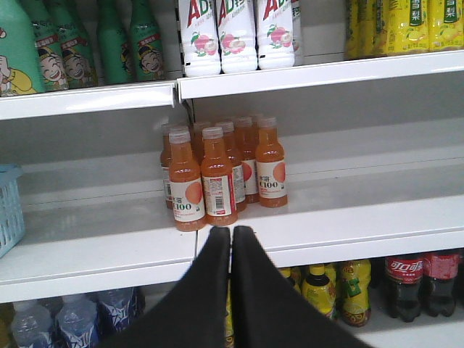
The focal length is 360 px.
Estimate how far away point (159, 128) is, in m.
0.89
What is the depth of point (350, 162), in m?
0.94
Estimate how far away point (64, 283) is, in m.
0.60
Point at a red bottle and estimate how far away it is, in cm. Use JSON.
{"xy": [403, 268], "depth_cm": 79.3}
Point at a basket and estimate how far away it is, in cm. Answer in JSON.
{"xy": [11, 221], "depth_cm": 70.7}
